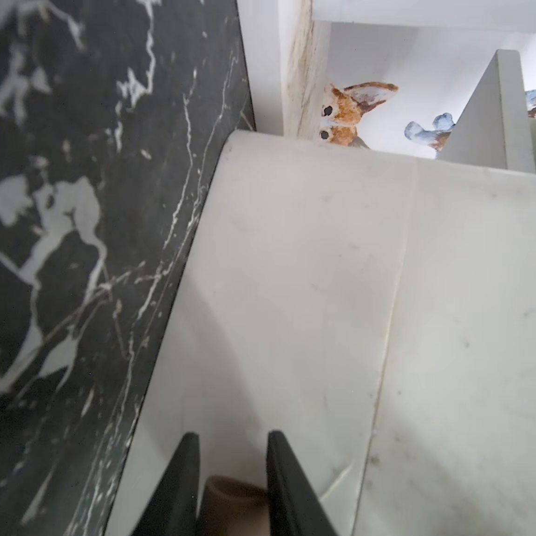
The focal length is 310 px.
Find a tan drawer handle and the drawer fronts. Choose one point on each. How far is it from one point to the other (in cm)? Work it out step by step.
Tan drawer handle: pixel (233, 502), depth ~ 8.2 cm
Drawer fronts: pixel (282, 290), depth ~ 11.2 cm
Gap in the image plane ~ 5.4 cm
Depth gap = 11.2 - 8.2 = 3.0 cm
Straight-line distance = sqrt(gap in the image plane**2 + depth gap**2) = sqrt(5.4**2 + 3.0**2) = 6.2 cm
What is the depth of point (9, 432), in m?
0.06
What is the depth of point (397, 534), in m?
0.09
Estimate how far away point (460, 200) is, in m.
0.11
